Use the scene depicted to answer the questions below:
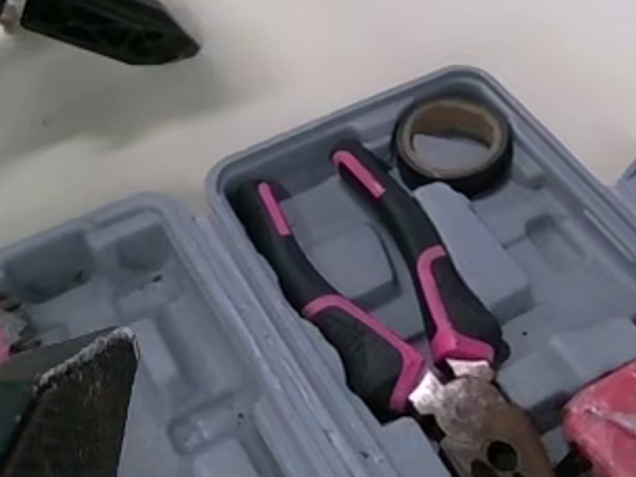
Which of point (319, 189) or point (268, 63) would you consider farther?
point (268, 63)

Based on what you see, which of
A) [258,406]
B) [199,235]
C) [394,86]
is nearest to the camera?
[258,406]

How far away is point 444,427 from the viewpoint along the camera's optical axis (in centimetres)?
23.1

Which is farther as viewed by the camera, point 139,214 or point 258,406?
point 139,214

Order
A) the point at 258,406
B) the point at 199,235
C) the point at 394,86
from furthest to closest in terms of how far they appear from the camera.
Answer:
the point at 394,86, the point at 199,235, the point at 258,406

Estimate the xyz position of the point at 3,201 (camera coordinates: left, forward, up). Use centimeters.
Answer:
(11.8, 31.3, 1.3)

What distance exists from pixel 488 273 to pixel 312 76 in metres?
0.127

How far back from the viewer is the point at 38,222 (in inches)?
12.03

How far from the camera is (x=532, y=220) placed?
288mm

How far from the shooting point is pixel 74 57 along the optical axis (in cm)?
35.9

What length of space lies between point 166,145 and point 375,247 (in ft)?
0.322

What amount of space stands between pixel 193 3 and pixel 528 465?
0.258 meters

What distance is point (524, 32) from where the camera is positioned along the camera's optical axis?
1.186 feet

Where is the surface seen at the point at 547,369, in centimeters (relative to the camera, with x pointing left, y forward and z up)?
(-6.9, 24.4, -4.0)

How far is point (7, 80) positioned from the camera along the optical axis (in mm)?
352

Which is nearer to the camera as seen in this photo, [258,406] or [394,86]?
[258,406]

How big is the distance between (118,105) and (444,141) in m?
0.133

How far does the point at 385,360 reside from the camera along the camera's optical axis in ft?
0.794

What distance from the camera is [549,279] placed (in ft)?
0.900

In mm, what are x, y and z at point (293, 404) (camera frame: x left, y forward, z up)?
(7, 233, -48)

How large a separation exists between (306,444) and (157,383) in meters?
0.056

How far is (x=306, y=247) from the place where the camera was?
0.937ft

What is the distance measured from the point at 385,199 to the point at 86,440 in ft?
0.689
